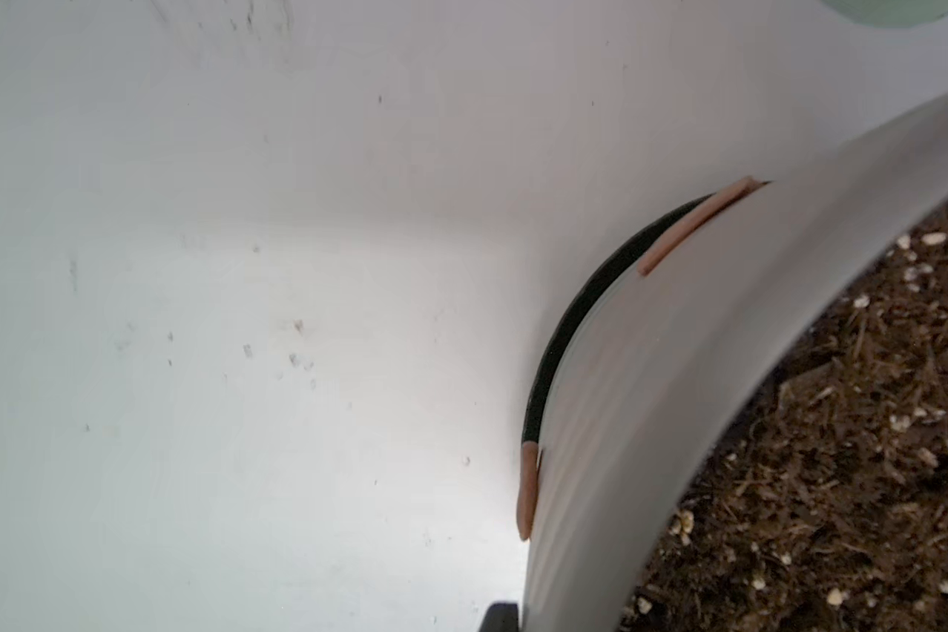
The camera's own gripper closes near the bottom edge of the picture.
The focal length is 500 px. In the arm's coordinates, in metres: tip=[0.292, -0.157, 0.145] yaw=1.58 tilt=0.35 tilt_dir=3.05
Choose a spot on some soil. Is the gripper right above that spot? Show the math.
Soil: pixel (946, 594)
Going straight down, the gripper lands at: (546, 624)
Error right in the image ~ 0.119 m
Error up in the image ~ -0.025 m, ignoring height (the point only appears above the landing spot because of the viewpoint)
Image right, in the arm's axes = (cos(yaw), sin(yaw)) = (cos(1.58), sin(1.58)) = (-0.009, 1.000)
Image up, in the arm's axes = (-sin(yaw), cos(yaw)) = (-1.000, -0.009)
Move = error right * image right + error up * image up = 0.119 * (-0.009, 1.000) + (-0.025) * (-1.000, -0.009) = (0.024, 0.119) m
New position = tip + move = (0.292, -0.157) + (0.024, 0.119) = (0.316, -0.038) m
Length of the move = sqrt(0.024**2 + 0.119**2) = 0.121 m
Lined up (within 0.02 m)? 0.121 >= 0.02, so no
